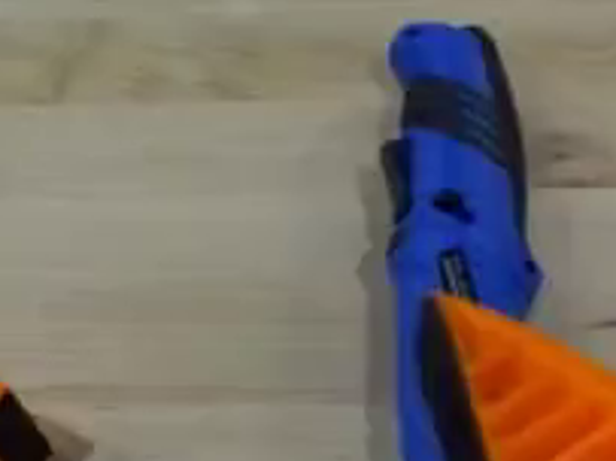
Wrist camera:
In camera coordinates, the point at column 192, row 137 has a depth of 0.479 meters.
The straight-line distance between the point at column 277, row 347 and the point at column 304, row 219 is 0.057 meters.
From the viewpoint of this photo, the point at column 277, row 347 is 0.441 meters away.
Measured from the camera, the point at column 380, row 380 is 0.436 meters away.
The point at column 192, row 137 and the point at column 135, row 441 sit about 0.135 meters from each other.
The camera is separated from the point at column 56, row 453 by 0.419 meters.
